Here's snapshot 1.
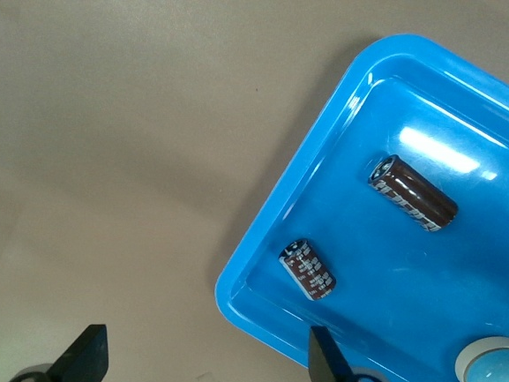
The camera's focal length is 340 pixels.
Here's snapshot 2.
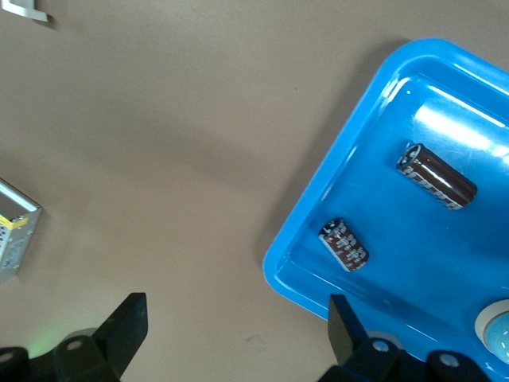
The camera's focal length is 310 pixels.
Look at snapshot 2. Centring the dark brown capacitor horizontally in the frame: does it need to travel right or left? left
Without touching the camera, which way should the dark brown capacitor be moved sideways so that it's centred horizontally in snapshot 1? left
